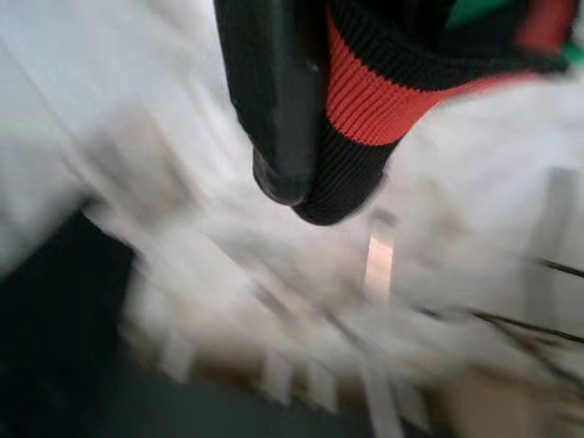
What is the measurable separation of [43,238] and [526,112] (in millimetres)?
1094

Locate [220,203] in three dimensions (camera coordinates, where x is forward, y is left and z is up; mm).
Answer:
(981, 189, 65)

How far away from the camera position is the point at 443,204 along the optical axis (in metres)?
0.935

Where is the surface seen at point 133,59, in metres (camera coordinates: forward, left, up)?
(0.799, 0.347, 0.370)

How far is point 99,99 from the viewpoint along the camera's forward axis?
83.7 centimetres

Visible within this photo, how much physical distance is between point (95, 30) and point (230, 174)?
16.71 inches

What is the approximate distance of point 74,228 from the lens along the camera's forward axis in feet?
2.636

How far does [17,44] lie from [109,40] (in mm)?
206

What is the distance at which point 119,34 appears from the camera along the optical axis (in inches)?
30.88

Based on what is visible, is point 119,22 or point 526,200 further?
point 526,200

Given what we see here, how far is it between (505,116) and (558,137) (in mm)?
148

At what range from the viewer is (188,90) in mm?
816

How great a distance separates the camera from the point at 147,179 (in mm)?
943

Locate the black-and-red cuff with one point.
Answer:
(366, 110)

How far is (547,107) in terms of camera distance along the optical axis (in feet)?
2.644

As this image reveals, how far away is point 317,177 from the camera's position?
0.250ft
